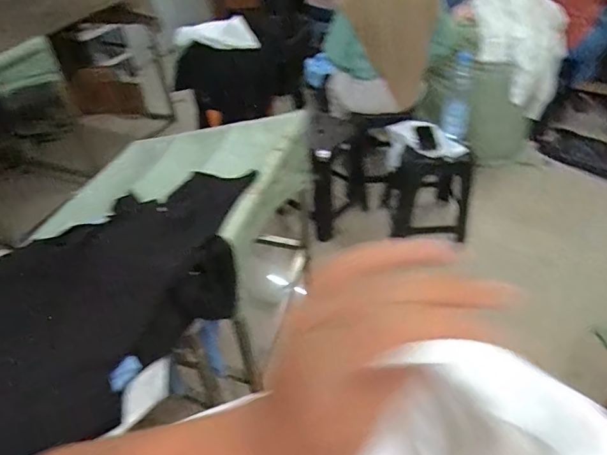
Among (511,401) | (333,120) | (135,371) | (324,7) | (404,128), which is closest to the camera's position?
(511,401)

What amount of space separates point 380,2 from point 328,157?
582 millimetres

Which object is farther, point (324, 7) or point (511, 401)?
point (324, 7)

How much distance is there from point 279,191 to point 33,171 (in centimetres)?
155.0

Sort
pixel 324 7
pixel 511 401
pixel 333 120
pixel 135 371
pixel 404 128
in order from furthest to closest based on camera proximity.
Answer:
pixel 324 7 → pixel 333 120 → pixel 404 128 → pixel 135 371 → pixel 511 401

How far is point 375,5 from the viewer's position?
5.079 feet

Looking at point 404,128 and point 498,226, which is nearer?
point 404,128

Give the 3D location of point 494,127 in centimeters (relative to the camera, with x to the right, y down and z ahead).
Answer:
(82.6, -43.5, 186.9)

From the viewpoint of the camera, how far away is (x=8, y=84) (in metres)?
1.701

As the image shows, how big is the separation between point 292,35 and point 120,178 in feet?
5.297

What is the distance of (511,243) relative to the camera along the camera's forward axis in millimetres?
2126

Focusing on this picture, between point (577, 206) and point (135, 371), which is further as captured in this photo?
point (577, 206)

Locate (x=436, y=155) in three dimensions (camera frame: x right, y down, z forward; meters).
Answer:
(0.513, -0.279, 1.667)

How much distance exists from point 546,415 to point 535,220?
2253 mm

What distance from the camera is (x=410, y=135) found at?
1.768 m

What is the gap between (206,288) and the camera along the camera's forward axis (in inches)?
33.88

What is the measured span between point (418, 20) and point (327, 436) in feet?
5.685

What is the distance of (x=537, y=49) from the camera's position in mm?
1911

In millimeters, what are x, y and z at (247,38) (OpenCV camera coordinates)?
(-240, -803, 1834)

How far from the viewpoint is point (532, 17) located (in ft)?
6.065

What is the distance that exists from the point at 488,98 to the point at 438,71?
0.762 ft

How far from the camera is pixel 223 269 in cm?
86.4

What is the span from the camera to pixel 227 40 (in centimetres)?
188.1
